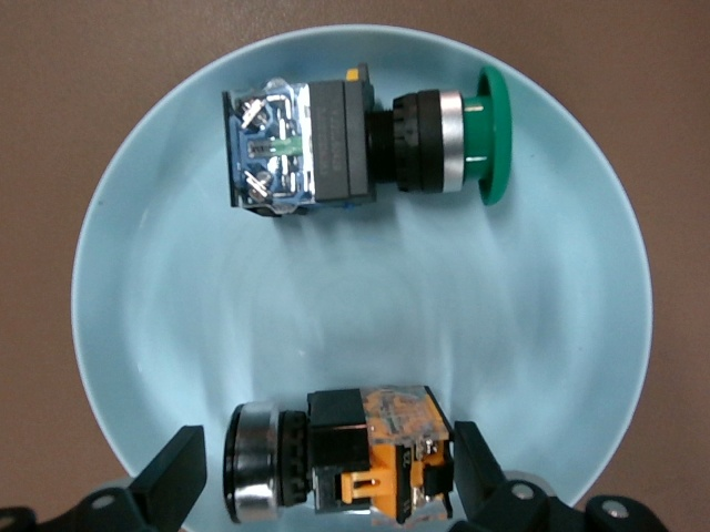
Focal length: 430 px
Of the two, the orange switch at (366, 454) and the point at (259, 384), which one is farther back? the point at (259, 384)
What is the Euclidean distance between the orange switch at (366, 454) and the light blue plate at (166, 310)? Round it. 9 centimetres
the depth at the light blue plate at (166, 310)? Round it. 16 centimetres
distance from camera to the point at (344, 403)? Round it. 14 centimetres
